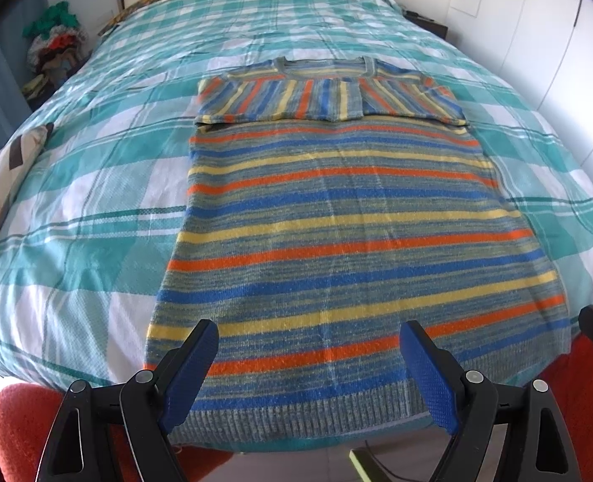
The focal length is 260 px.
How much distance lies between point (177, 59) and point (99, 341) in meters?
0.641

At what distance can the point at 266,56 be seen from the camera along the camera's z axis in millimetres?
417

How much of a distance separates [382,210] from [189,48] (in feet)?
2.364

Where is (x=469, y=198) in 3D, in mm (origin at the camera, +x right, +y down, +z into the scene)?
(178, -46, 221)

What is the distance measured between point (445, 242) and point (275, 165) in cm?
17.2

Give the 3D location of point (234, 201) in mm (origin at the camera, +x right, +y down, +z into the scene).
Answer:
(-55, -35, 223)

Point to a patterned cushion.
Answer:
[5, 176]

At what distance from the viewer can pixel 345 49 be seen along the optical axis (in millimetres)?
446

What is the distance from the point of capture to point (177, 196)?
0.771ft

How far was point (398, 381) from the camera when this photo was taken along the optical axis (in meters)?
0.140

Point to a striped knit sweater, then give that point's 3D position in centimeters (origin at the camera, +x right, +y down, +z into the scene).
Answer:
[336,235], at (3.1, -0.4, 19.9)

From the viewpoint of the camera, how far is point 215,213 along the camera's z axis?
0.217 m

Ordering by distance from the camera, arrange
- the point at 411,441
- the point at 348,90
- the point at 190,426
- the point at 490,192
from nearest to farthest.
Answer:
1. the point at 190,426
2. the point at 490,192
3. the point at 348,90
4. the point at 411,441

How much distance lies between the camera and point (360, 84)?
34.0cm

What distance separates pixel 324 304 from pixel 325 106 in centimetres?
25.5

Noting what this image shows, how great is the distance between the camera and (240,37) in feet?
1.815

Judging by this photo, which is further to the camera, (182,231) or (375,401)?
(182,231)

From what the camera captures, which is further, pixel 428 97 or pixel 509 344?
pixel 428 97

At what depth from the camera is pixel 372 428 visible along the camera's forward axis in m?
0.134
